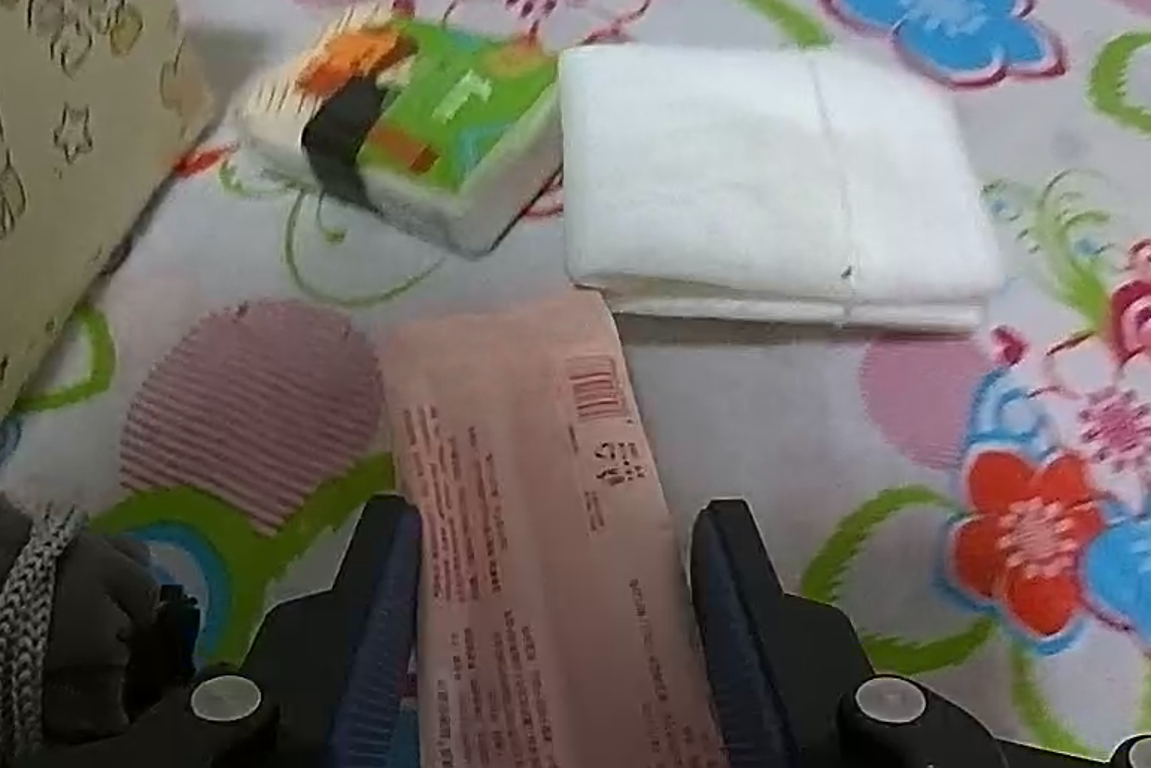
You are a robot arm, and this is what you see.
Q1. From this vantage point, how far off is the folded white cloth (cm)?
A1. 17.6

